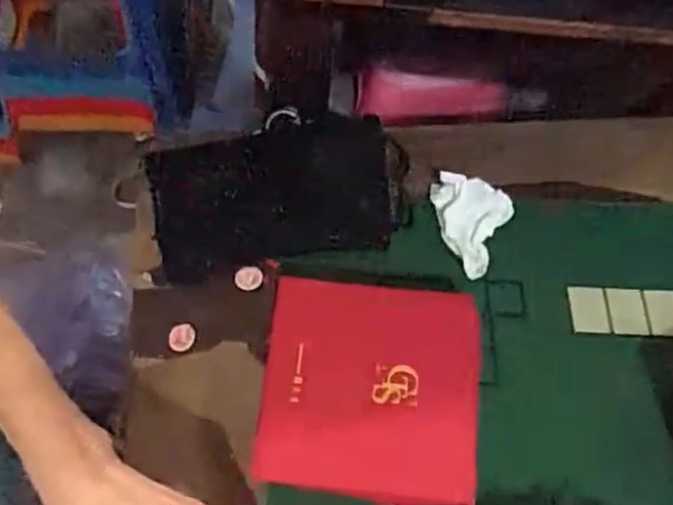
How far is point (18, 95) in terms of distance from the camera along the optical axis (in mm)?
1006

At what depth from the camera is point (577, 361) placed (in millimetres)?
552

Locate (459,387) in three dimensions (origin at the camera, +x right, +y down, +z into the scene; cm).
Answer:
(8.2, 9.0, 47.2)

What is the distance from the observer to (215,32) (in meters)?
0.931

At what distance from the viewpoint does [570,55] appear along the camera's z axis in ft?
1.783

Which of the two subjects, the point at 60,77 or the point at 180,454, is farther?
the point at 60,77

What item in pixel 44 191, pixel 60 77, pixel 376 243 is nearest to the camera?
pixel 376 243

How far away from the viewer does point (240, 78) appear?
993 mm

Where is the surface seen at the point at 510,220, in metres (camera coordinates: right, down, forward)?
(0.141, -0.026, 0.571)

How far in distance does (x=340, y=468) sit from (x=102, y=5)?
0.716m

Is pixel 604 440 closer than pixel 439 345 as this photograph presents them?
No

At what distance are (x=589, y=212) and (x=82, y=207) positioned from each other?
0.813 meters

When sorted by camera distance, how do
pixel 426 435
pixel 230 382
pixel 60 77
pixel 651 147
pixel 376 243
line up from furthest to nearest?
pixel 60 77
pixel 651 147
pixel 376 243
pixel 230 382
pixel 426 435

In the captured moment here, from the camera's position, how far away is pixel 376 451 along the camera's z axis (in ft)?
1.497

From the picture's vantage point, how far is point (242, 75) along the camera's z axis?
988 mm

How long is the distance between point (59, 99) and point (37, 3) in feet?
0.514

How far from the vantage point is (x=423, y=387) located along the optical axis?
0.471 metres

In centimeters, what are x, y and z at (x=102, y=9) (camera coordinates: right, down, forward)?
(-31.3, -32.5, 90.4)

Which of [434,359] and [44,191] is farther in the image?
[44,191]

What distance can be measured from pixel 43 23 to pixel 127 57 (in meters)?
0.118

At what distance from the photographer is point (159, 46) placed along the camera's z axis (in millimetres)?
956

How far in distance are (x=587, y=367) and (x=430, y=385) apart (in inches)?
5.99

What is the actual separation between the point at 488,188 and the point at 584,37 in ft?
0.432
